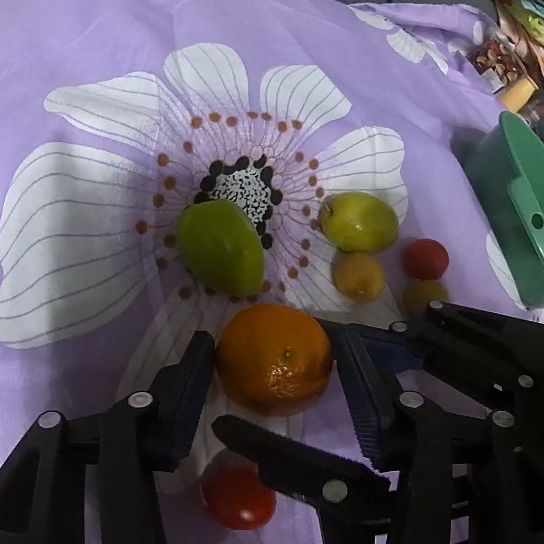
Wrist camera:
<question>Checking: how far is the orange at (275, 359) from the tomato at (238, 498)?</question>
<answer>5.8 cm</answer>
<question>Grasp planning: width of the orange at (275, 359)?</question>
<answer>4.1 cm</answer>
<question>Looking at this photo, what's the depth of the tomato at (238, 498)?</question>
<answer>9.3 cm</answer>
